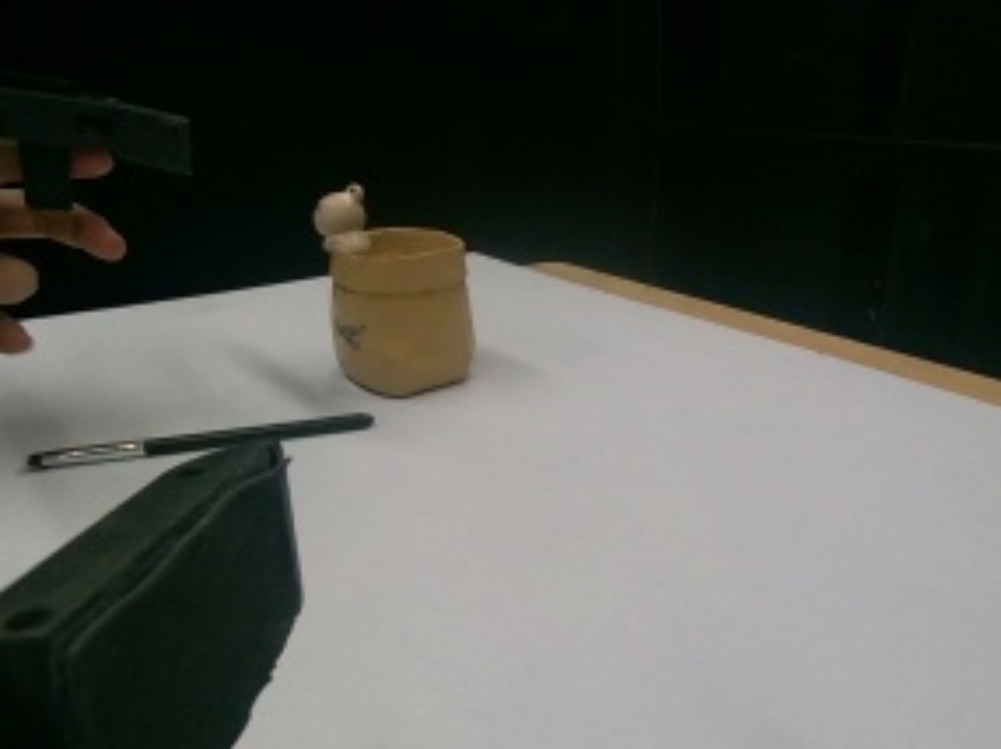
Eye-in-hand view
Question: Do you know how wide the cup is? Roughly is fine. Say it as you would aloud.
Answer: Seven centimetres

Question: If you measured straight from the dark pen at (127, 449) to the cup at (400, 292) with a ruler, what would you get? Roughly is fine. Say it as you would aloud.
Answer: Fifteen centimetres

